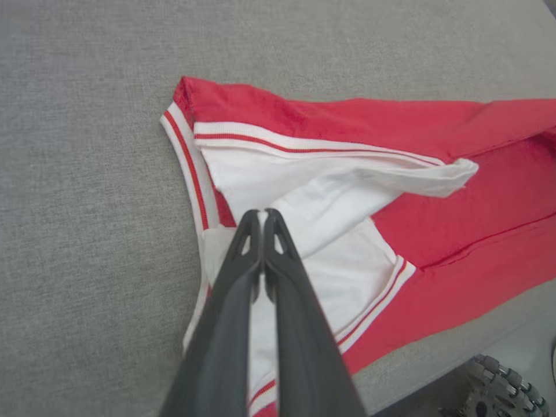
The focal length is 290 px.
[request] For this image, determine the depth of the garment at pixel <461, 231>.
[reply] 251mm from the camera.
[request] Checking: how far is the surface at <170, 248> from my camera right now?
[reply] 164mm or so.
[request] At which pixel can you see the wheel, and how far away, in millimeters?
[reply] <501, 388>, 468mm
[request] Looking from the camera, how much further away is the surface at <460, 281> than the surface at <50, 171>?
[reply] The surface at <460, 281> sits 91mm further back.
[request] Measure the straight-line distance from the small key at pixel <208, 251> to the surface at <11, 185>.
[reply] The camera can't see the small key from here.
